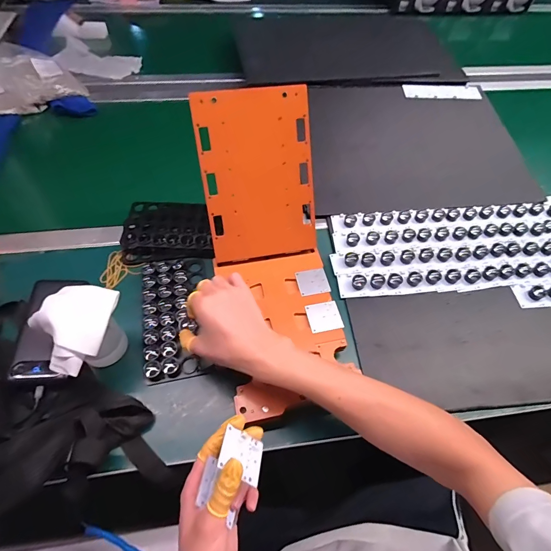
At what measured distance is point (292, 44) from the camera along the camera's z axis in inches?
34.52

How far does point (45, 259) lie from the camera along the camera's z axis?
558 millimetres

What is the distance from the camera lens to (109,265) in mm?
549

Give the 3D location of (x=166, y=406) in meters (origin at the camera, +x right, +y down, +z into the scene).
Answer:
(-0.145, 0.173, 0.445)

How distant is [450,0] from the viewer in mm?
1083

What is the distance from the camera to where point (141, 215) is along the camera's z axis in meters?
0.584

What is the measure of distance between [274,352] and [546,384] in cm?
40.3

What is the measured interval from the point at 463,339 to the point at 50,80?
0.980 m

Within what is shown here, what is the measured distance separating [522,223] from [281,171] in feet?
1.501

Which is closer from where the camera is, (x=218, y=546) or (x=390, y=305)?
(x=218, y=546)

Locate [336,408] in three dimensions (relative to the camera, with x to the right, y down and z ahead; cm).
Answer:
(6.6, 14.3, 36.3)

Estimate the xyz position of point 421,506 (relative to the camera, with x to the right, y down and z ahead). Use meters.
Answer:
(0.251, 0.397, 0.577)

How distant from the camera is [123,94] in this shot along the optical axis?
79.5cm

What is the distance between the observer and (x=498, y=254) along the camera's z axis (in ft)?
1.913

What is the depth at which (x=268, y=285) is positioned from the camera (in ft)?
1.677

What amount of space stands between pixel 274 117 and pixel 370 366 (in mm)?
376

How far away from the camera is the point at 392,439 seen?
1.162 ft

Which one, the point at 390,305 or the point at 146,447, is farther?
the point at 390,305

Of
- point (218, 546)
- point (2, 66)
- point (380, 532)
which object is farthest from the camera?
point (2, 66)

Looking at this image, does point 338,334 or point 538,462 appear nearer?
point 338,334

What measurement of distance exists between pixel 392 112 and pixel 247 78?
36.1 centimetres

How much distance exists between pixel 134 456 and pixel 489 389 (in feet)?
1.554

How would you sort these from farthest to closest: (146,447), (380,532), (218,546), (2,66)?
(2,66) > (380,532) > (146,447) > (218,546)
